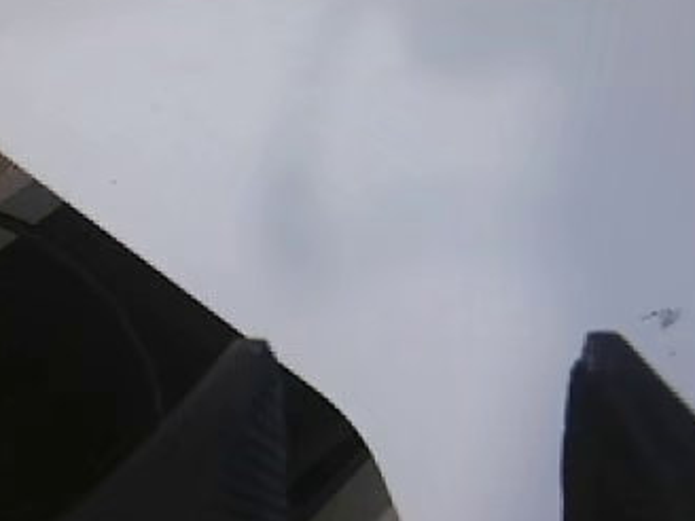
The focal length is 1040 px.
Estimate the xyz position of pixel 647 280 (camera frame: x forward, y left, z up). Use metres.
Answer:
(0.262, -0.076, -0.005)

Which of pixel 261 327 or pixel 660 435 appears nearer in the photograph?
pixel 660 435

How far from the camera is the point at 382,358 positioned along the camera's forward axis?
0.929 feet

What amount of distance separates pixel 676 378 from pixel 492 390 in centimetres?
4.7

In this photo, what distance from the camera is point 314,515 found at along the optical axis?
2.556 feet

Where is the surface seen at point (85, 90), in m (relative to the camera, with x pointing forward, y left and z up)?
(0.293, 0.073, 0.048)

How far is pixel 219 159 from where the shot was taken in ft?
0.939

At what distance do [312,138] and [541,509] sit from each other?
0.115 meters

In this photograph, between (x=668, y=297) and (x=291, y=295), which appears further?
(x=291, y=295)

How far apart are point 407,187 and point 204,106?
0.198ft

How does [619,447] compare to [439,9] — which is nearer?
[619,447]

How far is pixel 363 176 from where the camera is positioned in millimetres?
277

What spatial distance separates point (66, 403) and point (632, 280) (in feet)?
1.199

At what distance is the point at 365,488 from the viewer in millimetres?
819

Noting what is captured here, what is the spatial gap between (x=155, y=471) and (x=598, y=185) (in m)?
0.191

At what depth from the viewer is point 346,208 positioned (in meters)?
0.279

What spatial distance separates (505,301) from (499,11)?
0.076 meters

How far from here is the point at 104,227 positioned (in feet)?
0.974

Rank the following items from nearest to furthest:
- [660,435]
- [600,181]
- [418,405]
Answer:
[660,435] → [600,181] → [418,405]

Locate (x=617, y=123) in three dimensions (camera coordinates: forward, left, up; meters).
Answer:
(0.257, -0.068, 0.034)

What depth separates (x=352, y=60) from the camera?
0.273m

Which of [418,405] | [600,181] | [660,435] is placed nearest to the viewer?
[660,435]

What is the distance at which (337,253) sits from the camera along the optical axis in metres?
0.282
